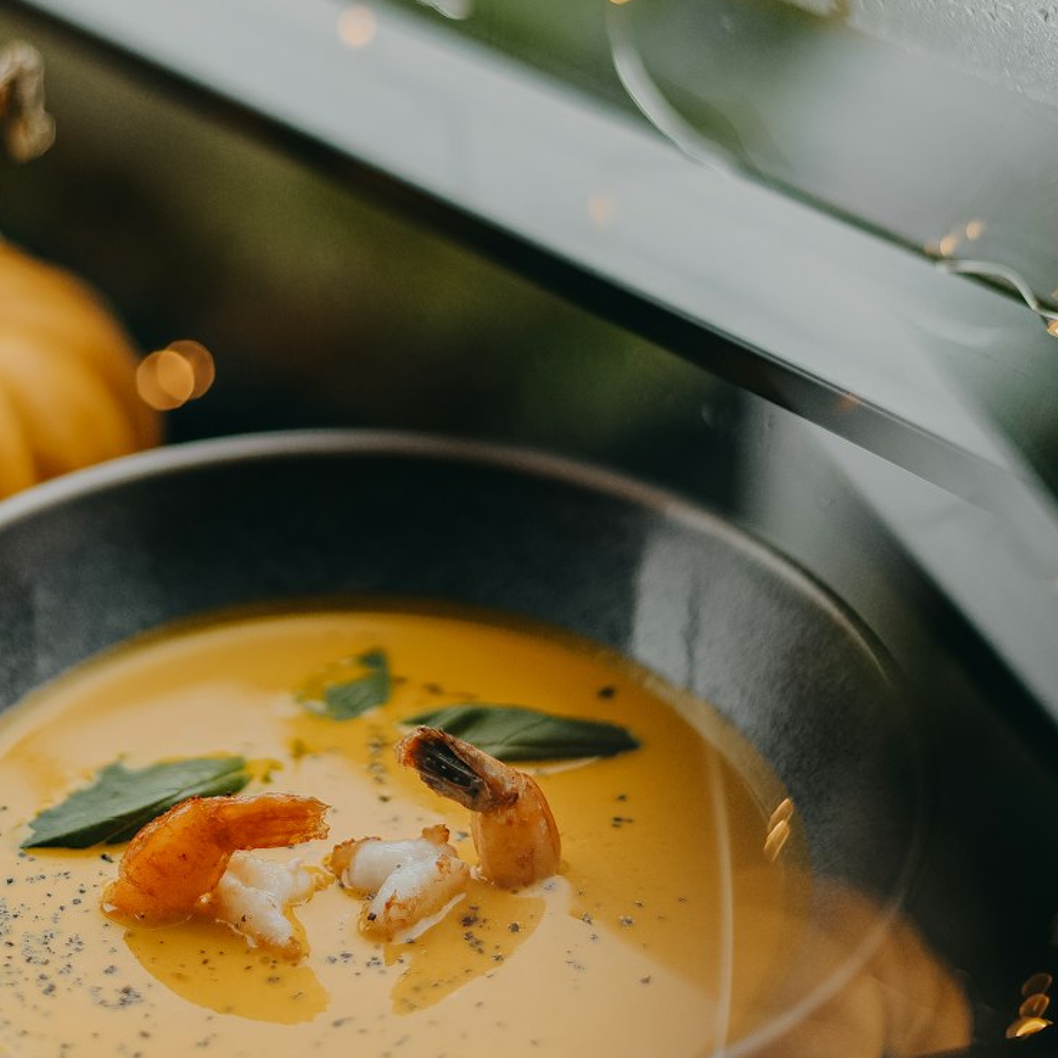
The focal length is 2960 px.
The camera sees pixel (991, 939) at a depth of 49.1 cm.
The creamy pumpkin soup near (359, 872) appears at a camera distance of 51.0 cm.
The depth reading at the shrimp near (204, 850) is 50.2 cm.
